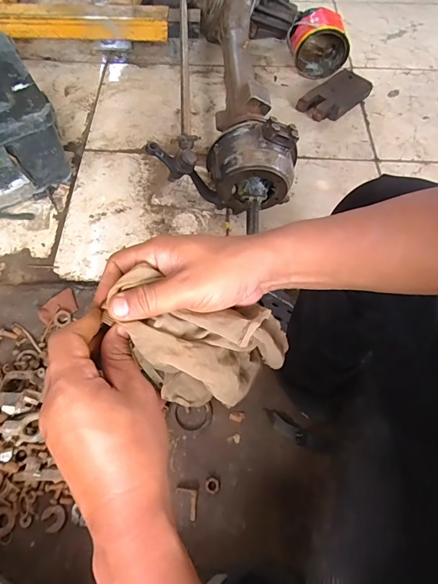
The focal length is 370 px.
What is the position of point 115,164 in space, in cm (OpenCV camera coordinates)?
(-28.0, -34.4, 92.1)

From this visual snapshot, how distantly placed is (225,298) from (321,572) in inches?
17.96

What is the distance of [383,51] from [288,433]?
3.675 ft

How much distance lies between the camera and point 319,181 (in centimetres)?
94.6

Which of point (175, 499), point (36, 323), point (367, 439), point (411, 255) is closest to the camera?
point (411, 255)

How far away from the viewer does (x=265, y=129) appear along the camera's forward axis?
2.277ft

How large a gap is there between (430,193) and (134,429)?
27.8 centimetres

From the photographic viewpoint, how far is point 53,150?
776 mm

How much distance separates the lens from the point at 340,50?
1062mm

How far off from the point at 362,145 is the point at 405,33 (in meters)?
0.475

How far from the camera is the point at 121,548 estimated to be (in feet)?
0.682

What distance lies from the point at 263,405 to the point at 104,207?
22.34 inches

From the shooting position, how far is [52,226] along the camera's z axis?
2.758ft

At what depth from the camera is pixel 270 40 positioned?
1105 millimetres

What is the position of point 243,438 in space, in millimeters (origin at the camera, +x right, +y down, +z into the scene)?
(36, 250, 714)

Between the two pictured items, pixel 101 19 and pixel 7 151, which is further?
pixel 101 19

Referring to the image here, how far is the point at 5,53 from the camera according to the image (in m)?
0.737

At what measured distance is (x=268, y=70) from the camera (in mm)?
1096

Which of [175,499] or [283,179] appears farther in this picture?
[283,179]

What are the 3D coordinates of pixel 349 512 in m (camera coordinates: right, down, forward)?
(0.161, 0.277, 0.554)

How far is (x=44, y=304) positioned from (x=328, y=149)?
81.3cm

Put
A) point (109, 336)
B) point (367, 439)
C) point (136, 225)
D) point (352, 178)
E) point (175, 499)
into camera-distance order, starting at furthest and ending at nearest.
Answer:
1. point (352, 178)
2. point (136, 225)
3. point (175, 499)
4. point (367, 439)
5. point (109, 336)

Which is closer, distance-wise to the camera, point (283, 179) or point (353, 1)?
point (283, 179)
